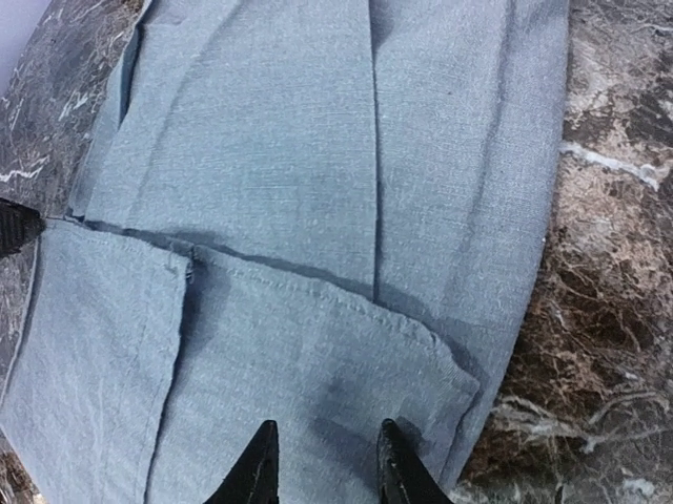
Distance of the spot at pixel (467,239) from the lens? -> Maybe 9.3 centimetres.
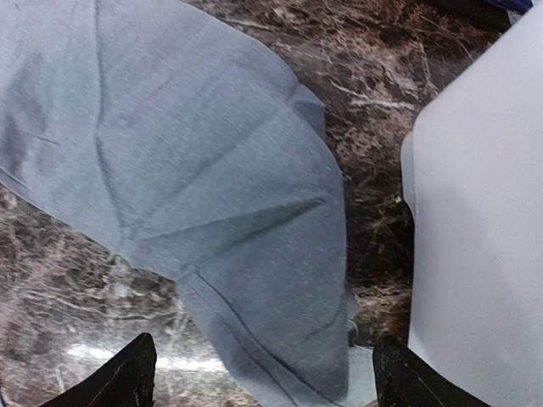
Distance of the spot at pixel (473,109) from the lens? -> Maybe 9.2 centimetres.
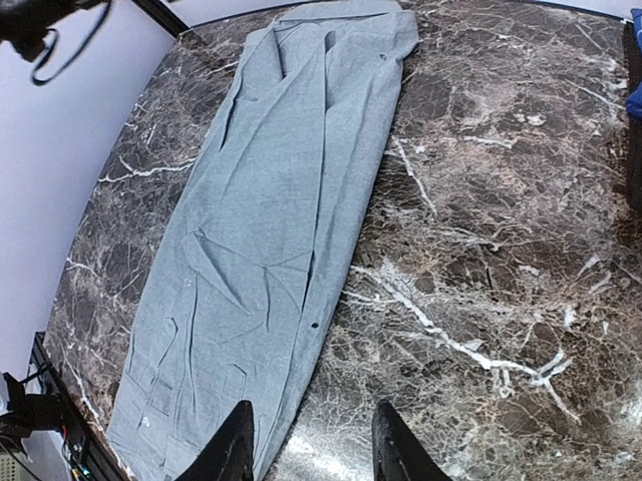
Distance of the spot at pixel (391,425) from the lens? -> Maybe 7.6 centimetres.
